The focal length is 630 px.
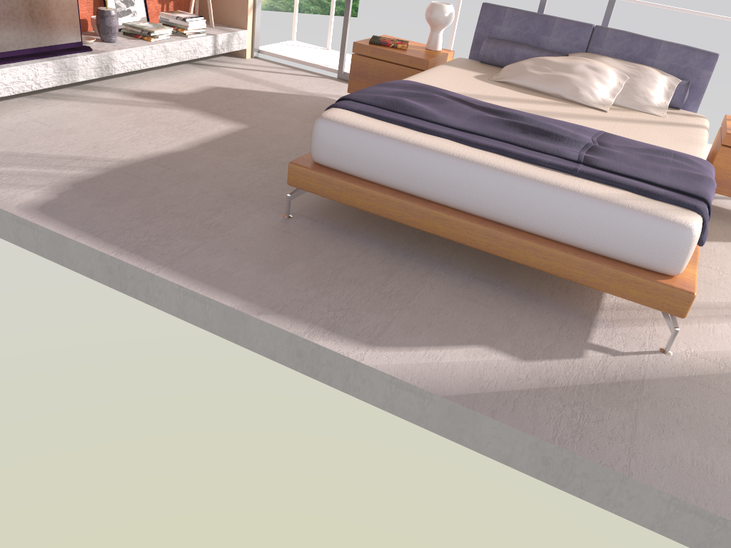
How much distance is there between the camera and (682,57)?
4.30 metres

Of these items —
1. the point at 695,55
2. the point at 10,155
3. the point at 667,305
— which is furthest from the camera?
the point at 695,55

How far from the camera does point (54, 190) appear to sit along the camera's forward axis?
10.7ft

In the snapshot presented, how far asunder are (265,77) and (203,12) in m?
1.17

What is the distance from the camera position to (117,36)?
16.3 ft

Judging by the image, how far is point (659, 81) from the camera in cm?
419

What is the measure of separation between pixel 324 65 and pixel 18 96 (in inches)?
109

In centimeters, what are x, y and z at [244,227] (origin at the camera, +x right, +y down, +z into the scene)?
(-61, -23, 319)

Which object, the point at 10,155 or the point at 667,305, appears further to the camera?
the point at 10,155

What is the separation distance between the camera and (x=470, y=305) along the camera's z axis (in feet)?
9.36

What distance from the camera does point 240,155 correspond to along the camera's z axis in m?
4.02

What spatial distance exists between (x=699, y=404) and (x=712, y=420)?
0.09 meters

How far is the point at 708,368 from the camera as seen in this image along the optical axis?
2.67 metres

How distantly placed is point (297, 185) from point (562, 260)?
1360mm

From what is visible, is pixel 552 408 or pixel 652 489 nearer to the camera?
pixel 652 489

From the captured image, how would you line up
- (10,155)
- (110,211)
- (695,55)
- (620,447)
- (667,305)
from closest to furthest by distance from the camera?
(620,447) < (667,305) < (110,211) < (10,155) < (695,55)

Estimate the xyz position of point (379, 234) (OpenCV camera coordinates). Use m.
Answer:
(0.07, -0.21, 3.33)

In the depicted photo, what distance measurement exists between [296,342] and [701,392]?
1.62 m

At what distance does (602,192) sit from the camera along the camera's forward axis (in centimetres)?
270

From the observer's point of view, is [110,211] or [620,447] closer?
[620,447]

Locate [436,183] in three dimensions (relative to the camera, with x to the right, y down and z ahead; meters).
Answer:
(0.33, -0.42, 2.93)

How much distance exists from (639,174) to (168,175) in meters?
2.49

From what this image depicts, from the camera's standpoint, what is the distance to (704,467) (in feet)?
7.08
